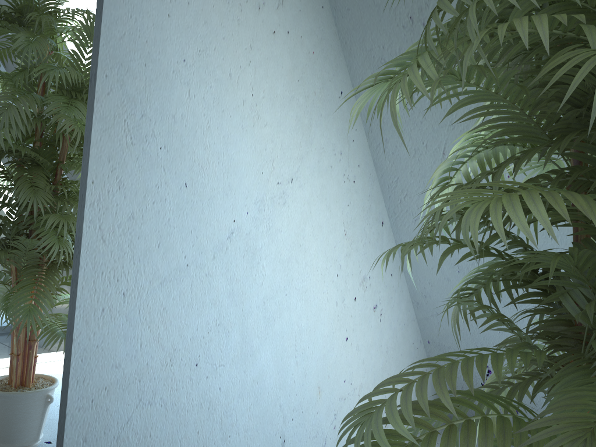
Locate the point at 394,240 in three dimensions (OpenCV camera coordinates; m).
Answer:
(0.45, 0.08, 2.38)

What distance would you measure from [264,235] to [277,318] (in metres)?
0.30

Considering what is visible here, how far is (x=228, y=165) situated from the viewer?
156 centimetres

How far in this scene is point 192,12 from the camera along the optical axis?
143 centimetres

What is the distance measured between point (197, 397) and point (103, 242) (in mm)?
554

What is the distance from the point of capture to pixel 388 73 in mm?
1051

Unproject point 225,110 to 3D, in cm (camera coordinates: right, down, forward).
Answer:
(-22, -34, 154)

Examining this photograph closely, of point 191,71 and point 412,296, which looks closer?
point 191,71

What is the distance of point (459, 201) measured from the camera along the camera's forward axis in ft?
1.96

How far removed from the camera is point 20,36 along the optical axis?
1100 mm

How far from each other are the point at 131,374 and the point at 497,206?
1086mm

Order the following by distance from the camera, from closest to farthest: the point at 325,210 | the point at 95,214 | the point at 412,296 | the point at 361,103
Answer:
the point at 361,103 < the point at 95,214 < the point at 325,210 < the point at 412,296

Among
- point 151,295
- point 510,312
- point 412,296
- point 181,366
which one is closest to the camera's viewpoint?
point 151,295

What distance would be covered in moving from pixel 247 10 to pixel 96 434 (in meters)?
1.26

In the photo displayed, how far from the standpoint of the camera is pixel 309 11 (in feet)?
6.00

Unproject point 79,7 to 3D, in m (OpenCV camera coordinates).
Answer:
(-0.51, -0.50, 1.20)

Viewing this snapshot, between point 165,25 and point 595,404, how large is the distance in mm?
1266

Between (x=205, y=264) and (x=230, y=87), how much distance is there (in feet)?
1.76

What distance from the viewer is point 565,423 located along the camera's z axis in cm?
56

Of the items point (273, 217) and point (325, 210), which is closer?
point (273, 217)

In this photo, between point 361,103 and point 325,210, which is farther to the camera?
point 325,210

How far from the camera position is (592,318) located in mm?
641

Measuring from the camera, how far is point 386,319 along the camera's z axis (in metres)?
2.36
